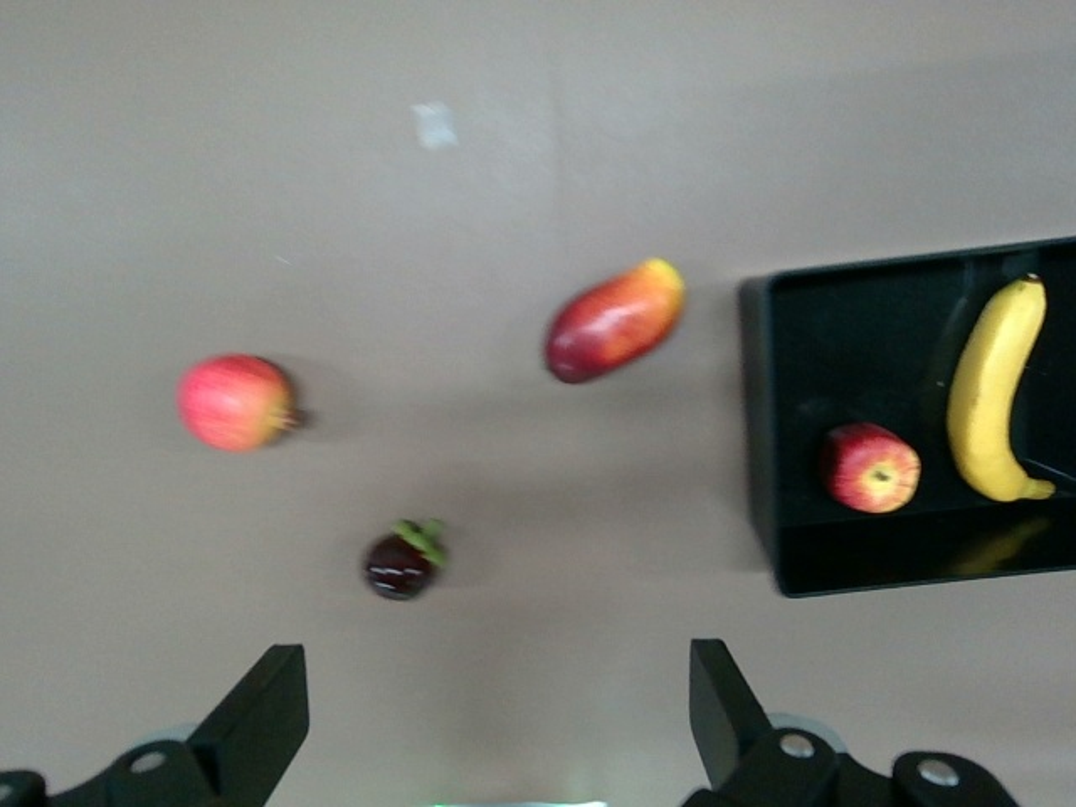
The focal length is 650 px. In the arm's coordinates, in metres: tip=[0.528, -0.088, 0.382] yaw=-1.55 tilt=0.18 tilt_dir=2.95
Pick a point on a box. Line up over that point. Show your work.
Box: pixel (760, 437)
Going straight down, the gripper lands at: (546, 372)
Offset right in the picture ≈ 0.164 m
Offset up in the picture ≈ -0.049 m
Picture right, in the arm's axes = (cos(yaw), sin(yaw)) = (cos(-1.55), sin(-1.55)) = (0.021, -1.000)
Picture up, in the arm's axes = (-sin(yaw), cos(yaw)) = (1.000, 0.021)
Move = offset right × picture right + offset up × picture up = 0.164 × (0.021, -1.000) + (-0.049) × (1.000, 0.021) = (-0.046, -0.165) m
Goal = tip + move = (0.528, -0.088) + (-0.046, -0.165) = (0.482, -0.253) m
Distance to move = √((-0.046)² + (-0.165)²) = 0.171 m
Lined up before moving (within 0.02 m)? 0.171 ≥ 0.02, so no
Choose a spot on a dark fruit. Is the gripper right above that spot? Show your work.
Dark fruit: pixel (402, 562)
Going straight down, the gripper lands at: (546, 372)
Offset right in the picture ≈ -0.121 m
Offset up in the picture ≈ -0.155 m
Picture right, in the arm's axes = (cos(yaw), sin(yaw)) = (cos(-1.55), sin(-1.55)) = (0.021, -1.000)
Picture up, in the arm's axes = (-sin(yaw), cos(yaw)) = (1.000, 0.021)
Move = offset right × picture right + offset up × picture up = -0.121 × (0.021, -1.000) + (-0.155) × (1.000, 0.021) = (-0.158, 0.118) m
Goal = tip + move = (0.528, -0.088) + (-0.158, 0.118) = (0.370, 0.030) m
Distance to move = √((-0.158)² + 0.118²) = 0.197 m
Lined up (within 0.02 m)? 0.197 ≥ 0.02, so no
